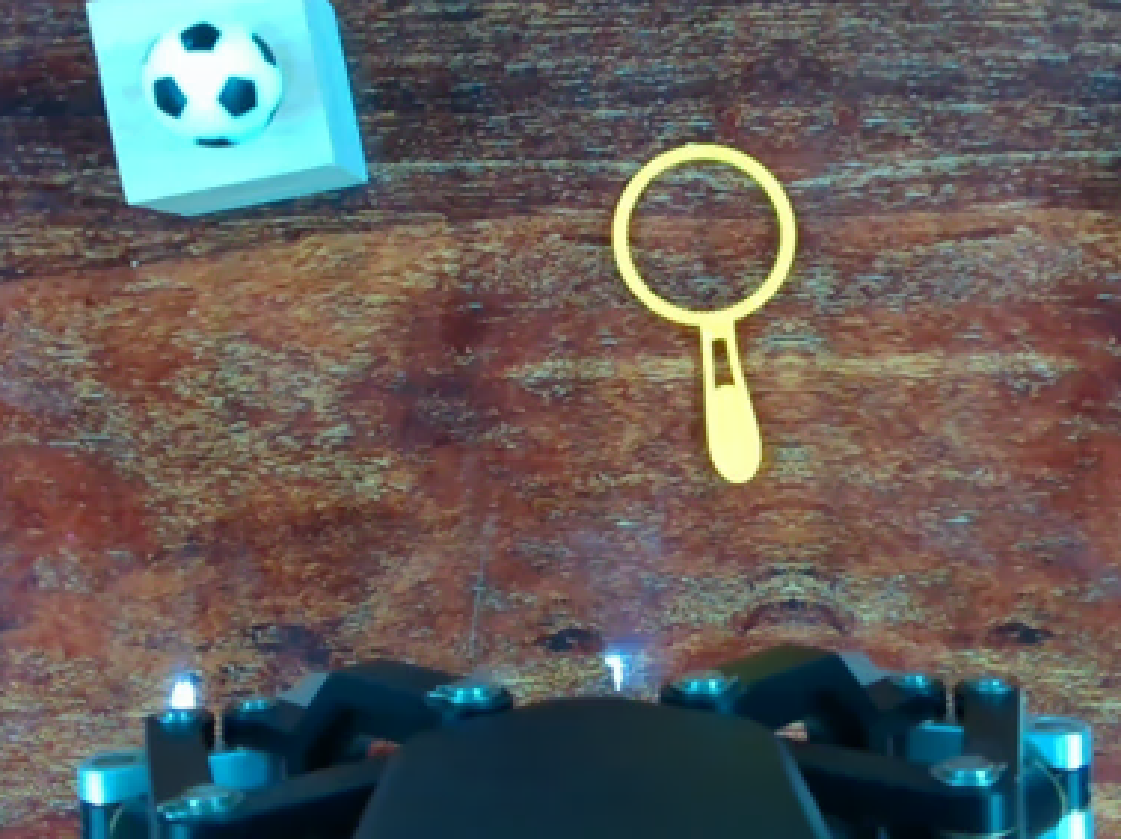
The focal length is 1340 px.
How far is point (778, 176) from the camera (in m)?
0.442
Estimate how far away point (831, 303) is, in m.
0.443
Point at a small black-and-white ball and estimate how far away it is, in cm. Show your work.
Pixel: (212, 72)
Opposite edges: (192, 22), (233, 143)
Span in the image = √((233 - 192)² + (143 - 22)²) = 128 px
Real span ≈ 3.2 cm
Depth = focal length × real span / span in the image = 1340 × 3.2 / 128 = 33.5 cm
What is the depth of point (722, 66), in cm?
44.1
